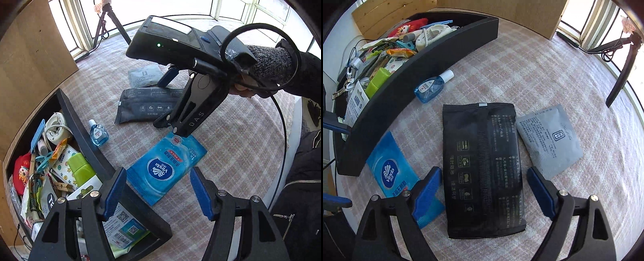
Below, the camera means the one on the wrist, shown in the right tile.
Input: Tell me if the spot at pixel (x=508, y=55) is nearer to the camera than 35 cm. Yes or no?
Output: yes
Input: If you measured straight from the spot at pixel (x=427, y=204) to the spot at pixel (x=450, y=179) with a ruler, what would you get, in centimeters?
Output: 3.4 cm
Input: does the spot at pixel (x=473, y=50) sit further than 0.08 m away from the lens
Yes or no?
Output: yes
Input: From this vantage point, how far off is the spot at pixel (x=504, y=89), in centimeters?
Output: 14.8 cm
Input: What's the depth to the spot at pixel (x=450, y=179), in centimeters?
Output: 10.5 cm
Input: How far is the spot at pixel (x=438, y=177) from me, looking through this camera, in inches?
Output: 4.0 in
